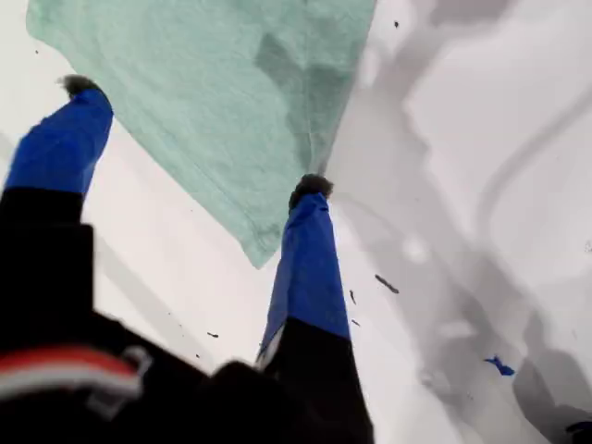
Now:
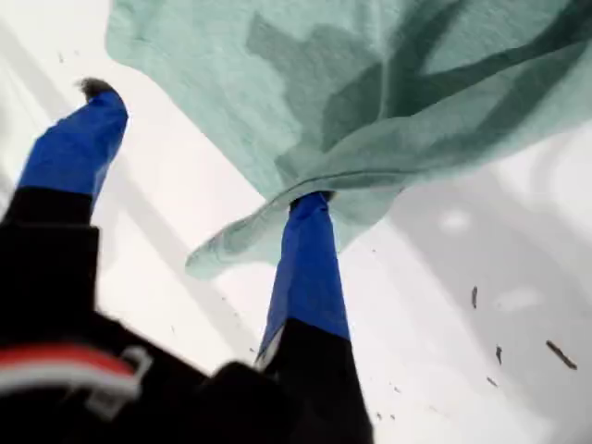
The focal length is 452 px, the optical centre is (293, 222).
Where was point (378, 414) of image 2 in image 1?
hidden
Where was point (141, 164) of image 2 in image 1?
[93, 202]
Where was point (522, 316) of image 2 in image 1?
[359, 247]
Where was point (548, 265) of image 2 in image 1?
[361, 200]
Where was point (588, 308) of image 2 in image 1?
[395, 227]
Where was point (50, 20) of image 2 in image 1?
[21, 105]
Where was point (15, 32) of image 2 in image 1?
out of view
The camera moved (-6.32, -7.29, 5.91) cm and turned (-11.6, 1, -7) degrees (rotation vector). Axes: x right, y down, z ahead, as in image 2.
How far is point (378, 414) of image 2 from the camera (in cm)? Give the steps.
Same point in image 1: hidden, so can't triangulate
Depth by eye ≈ 26.6 cm
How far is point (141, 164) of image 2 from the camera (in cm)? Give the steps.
Same point in image 1: (93, 202)
Lens distortion: small
Without the rotation = (93, 202) rotated by (11.6, -1, 7) degrees = (86, 82)
Parallax in y = 82 - 164 = -82 px
Pixels from centre = 82 - 222 = -140 px
Depth = (focal length · move down - pixels from centre · move ahead) / parallax = (452 · (-7.29) - (-140) · 5.91) / (-82) = (-3295.08 - (-827.4)) / (-82) = -2467.68 / (-82) = 30.1 cm
